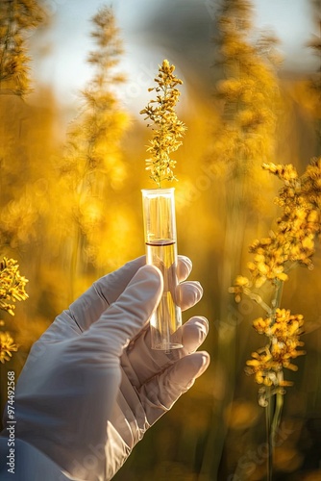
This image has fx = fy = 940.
What does the yellow liquid measure lengthwise?
A. 100 mm B. 70 mm
=> B
The glass test tube or the yellow flower spike at [163, 125] bigger?
A. the yellow flower spike B. the glass test tube
=> B
Work out how far the yellow liquid is from the camera's viewpoint.
A. 278 mm B. 602 mm
=> B
What gripper opening do I need for the yellow flower spike at [163, 125]?
=> 25 mm
width check, the glass test tube vs 40 mm: is it wider
A. Yes B. No
=> B
